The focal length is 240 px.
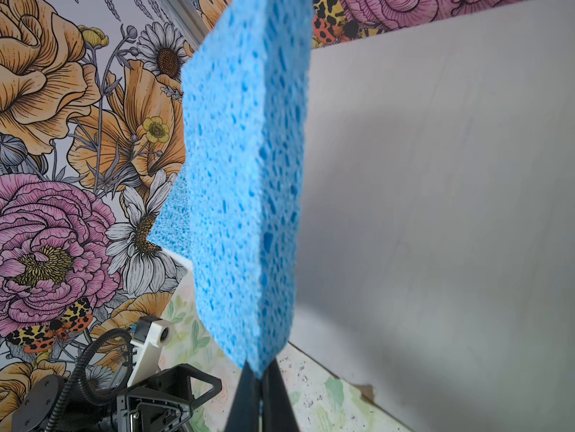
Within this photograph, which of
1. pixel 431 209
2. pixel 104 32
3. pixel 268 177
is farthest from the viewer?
pixel 104 32

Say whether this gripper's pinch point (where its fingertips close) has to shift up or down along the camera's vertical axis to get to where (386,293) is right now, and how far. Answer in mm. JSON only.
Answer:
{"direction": "up", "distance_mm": 22}

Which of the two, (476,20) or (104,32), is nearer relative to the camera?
(476,20)

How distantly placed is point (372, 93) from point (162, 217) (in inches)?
6.91

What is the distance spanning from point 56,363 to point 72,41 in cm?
66.5

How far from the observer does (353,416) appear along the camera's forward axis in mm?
384

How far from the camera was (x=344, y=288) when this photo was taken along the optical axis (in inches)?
4.80

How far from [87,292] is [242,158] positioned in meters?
0.69

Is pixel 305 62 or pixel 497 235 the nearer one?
pixel 305 62

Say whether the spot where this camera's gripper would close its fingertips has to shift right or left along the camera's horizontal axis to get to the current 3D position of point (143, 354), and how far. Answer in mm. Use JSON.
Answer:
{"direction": "left", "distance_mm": 192}

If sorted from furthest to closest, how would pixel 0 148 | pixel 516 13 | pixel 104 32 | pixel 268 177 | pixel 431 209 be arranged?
pixel 104 32
pixel 0 148
pixel 516 13
pixel 431 209
pixel 268 177

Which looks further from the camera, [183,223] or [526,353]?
[183,223]

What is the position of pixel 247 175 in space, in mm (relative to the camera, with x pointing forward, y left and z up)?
(68, 12, 10)

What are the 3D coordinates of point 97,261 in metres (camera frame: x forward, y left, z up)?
(0.530, 0.459, -0.103)

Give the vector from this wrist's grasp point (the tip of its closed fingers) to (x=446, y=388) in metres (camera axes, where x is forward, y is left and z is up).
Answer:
(0.002, -0.068, -0.005)

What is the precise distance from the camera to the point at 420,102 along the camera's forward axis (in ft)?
0.48

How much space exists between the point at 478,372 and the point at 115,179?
63.9 cm

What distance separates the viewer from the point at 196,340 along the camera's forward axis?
1.854 feet

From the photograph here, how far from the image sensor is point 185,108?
0.10 m

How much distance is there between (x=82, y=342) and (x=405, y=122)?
79.8cm

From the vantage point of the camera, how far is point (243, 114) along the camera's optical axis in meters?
0.07

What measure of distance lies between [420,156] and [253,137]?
101 mm

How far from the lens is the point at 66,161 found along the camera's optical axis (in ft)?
1.44

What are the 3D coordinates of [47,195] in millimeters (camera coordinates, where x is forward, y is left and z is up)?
(431, 479, 38)

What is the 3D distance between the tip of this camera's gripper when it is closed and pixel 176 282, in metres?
0.72

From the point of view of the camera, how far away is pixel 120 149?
1.660 feet

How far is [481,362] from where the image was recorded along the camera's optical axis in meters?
0.09
